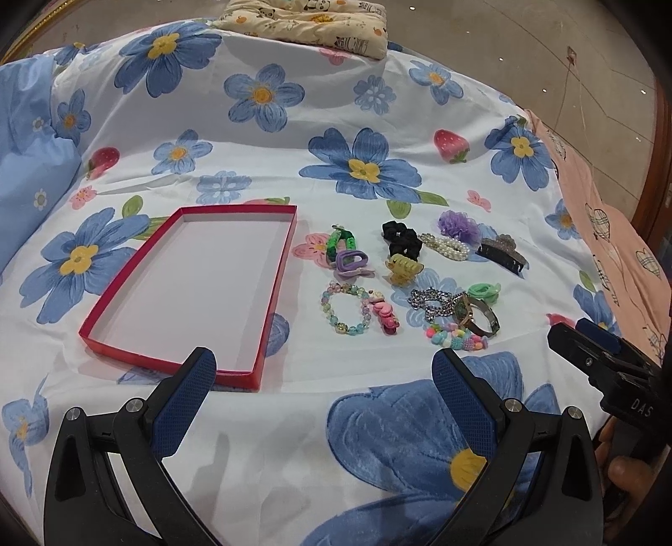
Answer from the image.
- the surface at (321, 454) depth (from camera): 5.7 inches
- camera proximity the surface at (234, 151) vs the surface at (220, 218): The surface at (220, 218)
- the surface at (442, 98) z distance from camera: 21.2 inches
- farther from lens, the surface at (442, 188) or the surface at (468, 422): The surface at (442, 188)
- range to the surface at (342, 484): 5.1 inches
